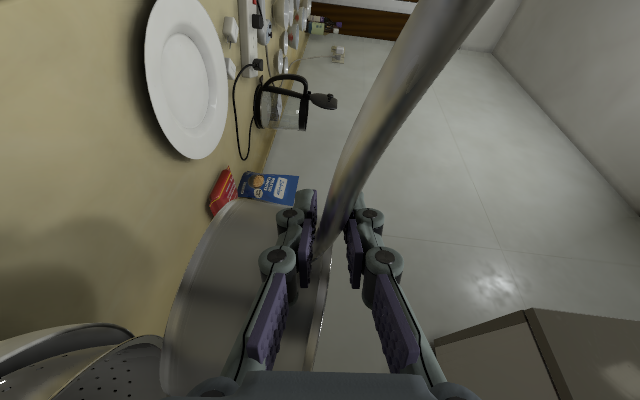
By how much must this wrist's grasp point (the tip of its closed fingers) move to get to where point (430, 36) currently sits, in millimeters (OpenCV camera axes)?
(19, -48, -86)

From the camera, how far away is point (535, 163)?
1.127 meters

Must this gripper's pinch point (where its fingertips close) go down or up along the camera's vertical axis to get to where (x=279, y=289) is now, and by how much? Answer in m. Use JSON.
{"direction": "down", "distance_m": 0.019}

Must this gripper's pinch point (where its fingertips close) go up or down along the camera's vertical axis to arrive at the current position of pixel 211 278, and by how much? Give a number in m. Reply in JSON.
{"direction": "down", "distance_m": 0.038}

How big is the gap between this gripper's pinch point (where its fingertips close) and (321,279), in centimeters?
4.7

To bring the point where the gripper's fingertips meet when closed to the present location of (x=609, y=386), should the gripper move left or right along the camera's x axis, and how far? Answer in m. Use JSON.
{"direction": "right", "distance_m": 0.370}

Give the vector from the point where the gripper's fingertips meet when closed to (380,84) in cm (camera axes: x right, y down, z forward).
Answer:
(1.2, -4.5, -7.1)

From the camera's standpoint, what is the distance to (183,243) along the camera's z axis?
0.498m

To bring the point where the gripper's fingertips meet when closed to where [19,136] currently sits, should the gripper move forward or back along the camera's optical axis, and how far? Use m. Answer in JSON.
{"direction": "forward", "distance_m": 0.071}

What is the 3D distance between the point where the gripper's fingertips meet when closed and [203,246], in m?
0.089

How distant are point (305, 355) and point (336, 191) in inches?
4.38

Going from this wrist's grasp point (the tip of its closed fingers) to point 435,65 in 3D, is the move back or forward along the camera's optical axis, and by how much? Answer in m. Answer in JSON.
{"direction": "back", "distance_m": 0.083}

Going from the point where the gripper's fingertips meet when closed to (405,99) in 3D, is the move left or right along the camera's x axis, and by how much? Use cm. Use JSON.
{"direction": "right", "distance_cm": 1.7}

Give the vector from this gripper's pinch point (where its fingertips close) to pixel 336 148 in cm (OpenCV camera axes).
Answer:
(6.9, -24.5, 93.5)

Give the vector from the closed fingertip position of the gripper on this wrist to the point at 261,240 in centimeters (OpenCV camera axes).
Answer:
(-4.8, 1.8, 3.1)

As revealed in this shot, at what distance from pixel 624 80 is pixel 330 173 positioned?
1.403 metres

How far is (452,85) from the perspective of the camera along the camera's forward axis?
1.573 m

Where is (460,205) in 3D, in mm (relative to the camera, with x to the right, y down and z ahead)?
(547, 21, 923)

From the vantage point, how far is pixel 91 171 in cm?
28.0

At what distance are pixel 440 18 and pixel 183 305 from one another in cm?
17.6
